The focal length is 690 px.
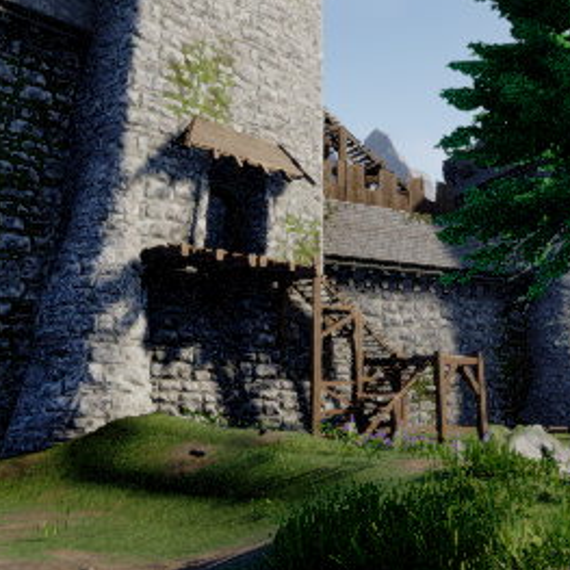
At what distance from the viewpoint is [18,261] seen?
2315 cm

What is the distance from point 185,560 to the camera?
36.0 feet

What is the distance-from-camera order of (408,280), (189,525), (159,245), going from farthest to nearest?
(408,280), (159,245), (189,525)

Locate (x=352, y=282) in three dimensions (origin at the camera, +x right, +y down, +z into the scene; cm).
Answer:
(322, -36, 3276)

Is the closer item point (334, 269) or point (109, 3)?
point (109, 3)

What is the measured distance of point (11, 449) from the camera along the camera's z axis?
20922mm

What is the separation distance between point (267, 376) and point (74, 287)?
7.63 m

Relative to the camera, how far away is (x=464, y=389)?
3583 centimetres

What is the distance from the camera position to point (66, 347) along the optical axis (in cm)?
2125

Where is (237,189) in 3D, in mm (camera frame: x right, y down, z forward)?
(-1757, -3830, 26838)

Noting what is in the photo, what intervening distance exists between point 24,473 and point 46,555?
26.1 ft

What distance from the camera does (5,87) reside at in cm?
2286

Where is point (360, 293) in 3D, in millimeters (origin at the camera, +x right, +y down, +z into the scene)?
(3666, 137, 33190)

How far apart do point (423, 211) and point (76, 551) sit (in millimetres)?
26879

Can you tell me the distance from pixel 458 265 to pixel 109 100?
20.3m

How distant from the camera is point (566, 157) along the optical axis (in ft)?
35.7

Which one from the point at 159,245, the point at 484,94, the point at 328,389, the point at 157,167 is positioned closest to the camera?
the point at 484,94

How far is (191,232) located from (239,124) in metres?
4.84

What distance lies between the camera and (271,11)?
27.7 metres

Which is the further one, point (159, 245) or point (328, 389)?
point (328, 389)

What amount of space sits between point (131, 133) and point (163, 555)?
14316 mm

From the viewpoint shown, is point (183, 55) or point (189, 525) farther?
point (183, 55)

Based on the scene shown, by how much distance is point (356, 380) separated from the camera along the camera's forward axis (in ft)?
87.9
